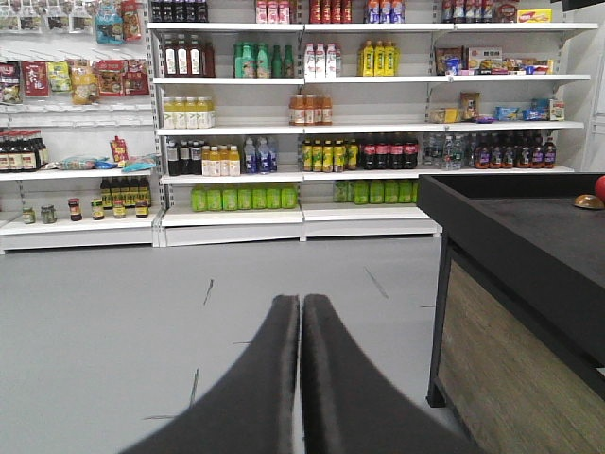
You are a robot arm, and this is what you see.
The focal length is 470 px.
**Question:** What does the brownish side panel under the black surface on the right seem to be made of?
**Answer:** Wood

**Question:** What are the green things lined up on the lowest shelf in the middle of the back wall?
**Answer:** Green bottles or containers

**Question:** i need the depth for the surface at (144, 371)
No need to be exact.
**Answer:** Close to 167 cm.

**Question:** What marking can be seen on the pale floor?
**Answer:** Thin dark lines

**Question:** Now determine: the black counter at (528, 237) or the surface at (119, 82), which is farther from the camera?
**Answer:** Probably the surface at (119, 82).

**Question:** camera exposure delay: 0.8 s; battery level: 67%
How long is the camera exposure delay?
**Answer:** The camera exposure delay is 0.8 s.

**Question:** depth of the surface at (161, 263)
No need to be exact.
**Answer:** Around 261 cm.

